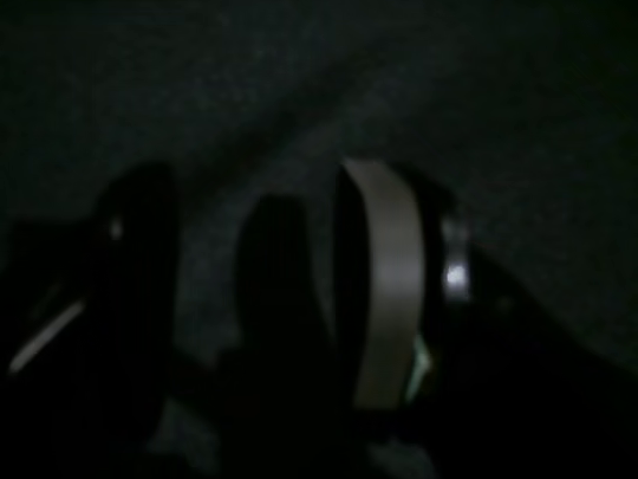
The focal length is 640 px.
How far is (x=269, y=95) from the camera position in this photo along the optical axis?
161 mm

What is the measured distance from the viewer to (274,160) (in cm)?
15.6

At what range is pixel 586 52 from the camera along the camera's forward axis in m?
0.164

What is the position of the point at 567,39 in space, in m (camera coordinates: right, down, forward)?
(0.061, -0.049, 0.165)

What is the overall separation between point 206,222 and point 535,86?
3.41 inches

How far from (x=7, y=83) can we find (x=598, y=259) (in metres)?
0.151

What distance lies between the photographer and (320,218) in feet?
0.497

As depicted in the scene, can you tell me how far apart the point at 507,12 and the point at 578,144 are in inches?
1.53

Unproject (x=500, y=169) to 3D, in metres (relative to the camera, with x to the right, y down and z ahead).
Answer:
(0.042, -0.016, 0.155)

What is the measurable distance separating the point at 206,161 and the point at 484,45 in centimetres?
7.5

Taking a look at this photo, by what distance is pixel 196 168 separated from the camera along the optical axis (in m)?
0.155

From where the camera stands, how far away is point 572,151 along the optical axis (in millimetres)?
157

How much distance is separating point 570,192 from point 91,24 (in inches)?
5.00

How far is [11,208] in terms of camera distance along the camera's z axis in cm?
15.2

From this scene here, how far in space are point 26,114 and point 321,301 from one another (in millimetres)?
89

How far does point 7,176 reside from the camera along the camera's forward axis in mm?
155

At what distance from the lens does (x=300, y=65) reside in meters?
0.163

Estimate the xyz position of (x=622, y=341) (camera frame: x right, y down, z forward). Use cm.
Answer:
(6.6, 2.2, 14.4)
